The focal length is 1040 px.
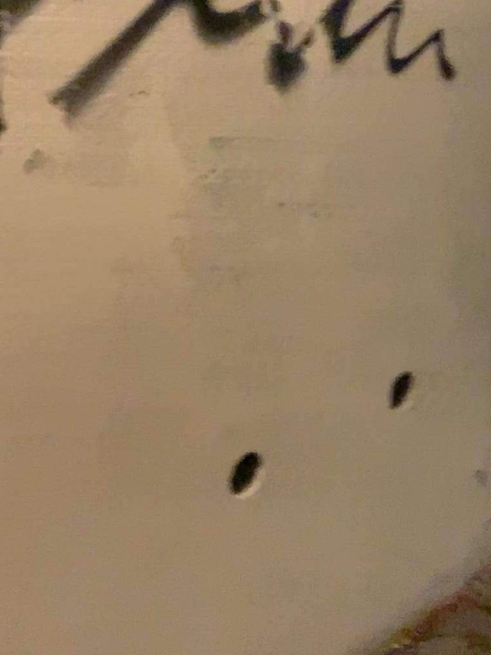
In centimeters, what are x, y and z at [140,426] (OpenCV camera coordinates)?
(-14, 13, 143)

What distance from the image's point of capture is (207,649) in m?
1.68

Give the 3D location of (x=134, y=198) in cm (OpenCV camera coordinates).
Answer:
(-14, -16, 130)

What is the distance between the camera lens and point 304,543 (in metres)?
1.81

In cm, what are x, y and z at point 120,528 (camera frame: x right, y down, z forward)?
(-17, 28, 145)

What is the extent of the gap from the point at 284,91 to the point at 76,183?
1.24 feet

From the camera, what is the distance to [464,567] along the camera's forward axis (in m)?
2.26

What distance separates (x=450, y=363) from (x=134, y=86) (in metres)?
1.00

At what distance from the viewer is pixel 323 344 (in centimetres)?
169

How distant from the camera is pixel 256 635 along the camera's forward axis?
1.77 m

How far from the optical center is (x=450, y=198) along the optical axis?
185 centimetres

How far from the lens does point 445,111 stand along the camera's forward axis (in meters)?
1.76

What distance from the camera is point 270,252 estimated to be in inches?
60.0

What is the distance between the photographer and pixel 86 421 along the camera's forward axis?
1352mm
